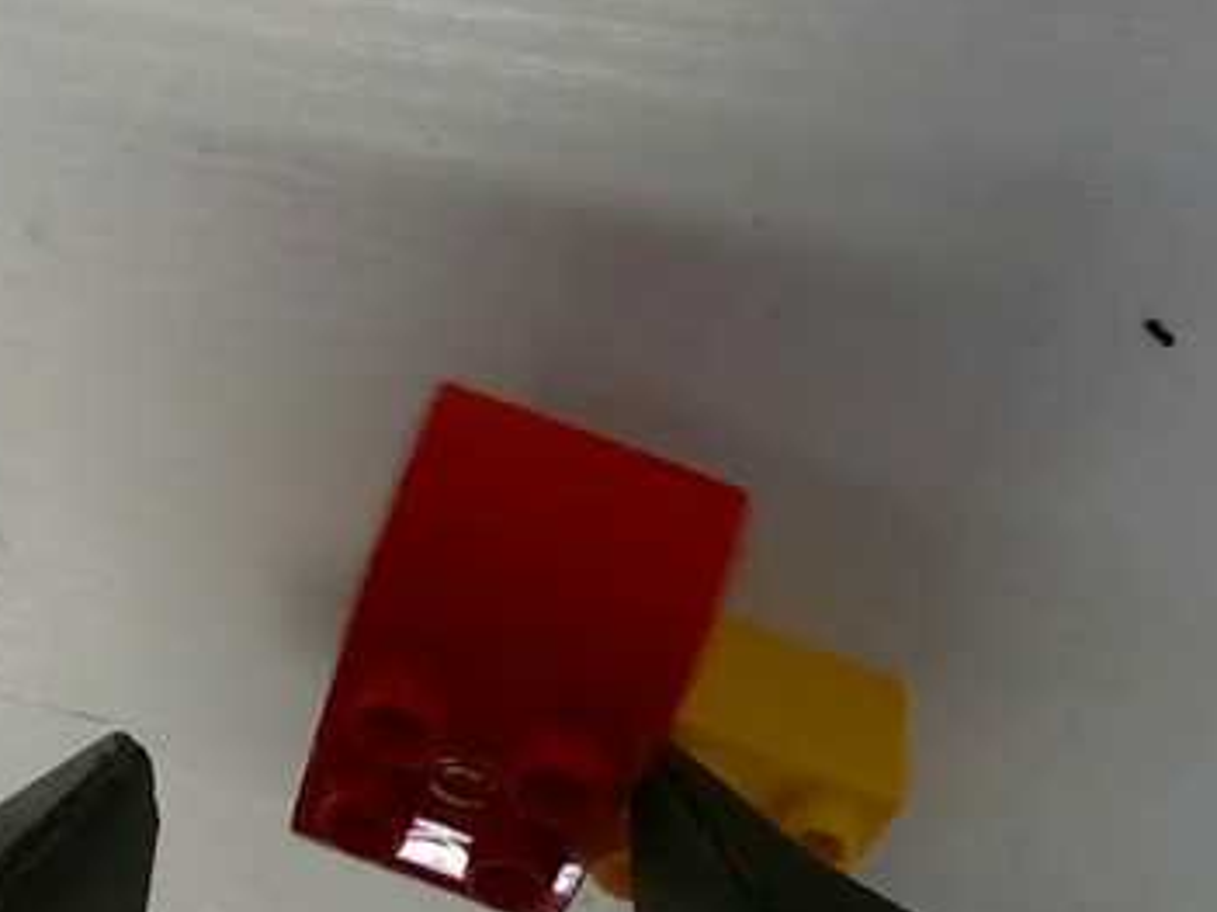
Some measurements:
For the log: distance between the yellow lego at pixel <799, 726> and the red lego at pixel <553, 563>? -> About 47 mm
Would you mind estimating how wide the red lego at pixel <553, 563> is? -> About 32 mm
Which sits further from the lens, the red lego at pixel <553, 563> or the yellow lego at pixel <799, 726>? -> The yellow lego
